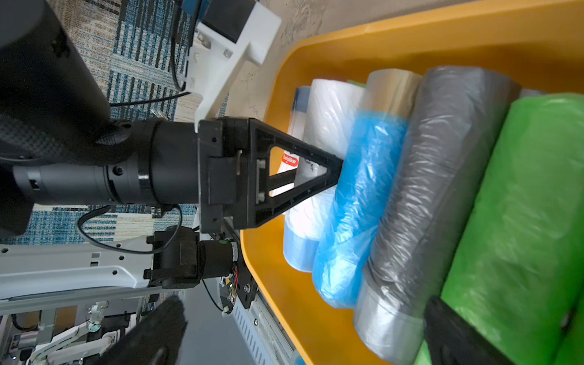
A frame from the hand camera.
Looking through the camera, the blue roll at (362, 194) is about 6.4 inches away.
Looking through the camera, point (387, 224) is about 5.6 inches away.
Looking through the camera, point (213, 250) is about 18.1 inches away.
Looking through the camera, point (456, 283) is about 4.6 inches away.
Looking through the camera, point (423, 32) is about 6.0 inches away.
